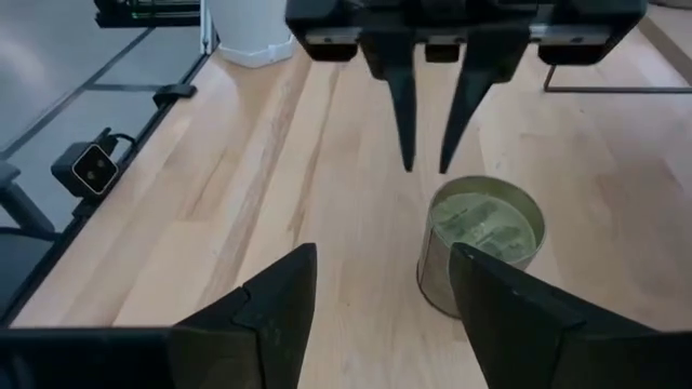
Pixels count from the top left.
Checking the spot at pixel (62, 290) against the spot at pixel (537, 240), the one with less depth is the spot at pixel (537, 240).
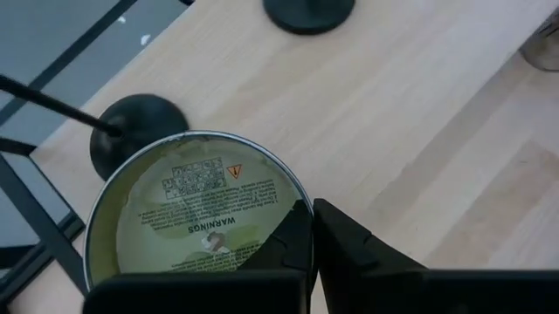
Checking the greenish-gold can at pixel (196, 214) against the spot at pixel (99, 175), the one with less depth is the greenish-gold can at pixel (196, 214).
